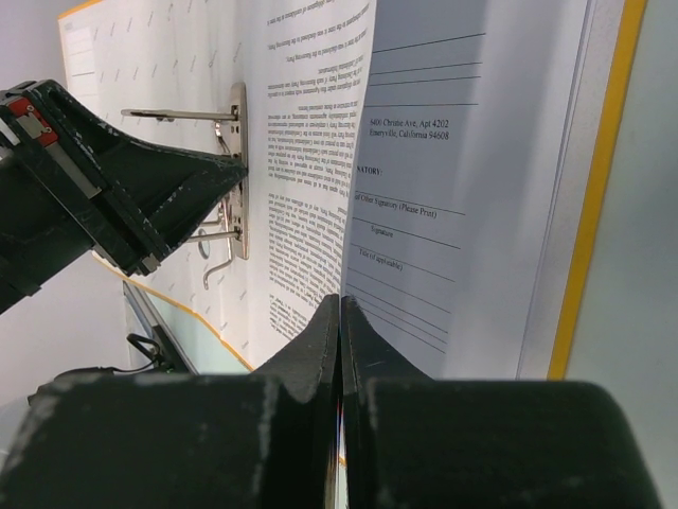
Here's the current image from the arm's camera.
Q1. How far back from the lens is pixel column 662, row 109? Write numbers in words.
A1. one hundred three millimetres

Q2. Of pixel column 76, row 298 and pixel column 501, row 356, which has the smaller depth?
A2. pixel column 501, row 356

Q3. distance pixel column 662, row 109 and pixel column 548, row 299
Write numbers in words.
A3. sixty-one millimetres

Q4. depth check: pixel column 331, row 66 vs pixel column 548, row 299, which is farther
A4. pixel column 331, row 66

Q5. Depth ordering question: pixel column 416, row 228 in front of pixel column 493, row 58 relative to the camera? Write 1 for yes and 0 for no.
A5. 0

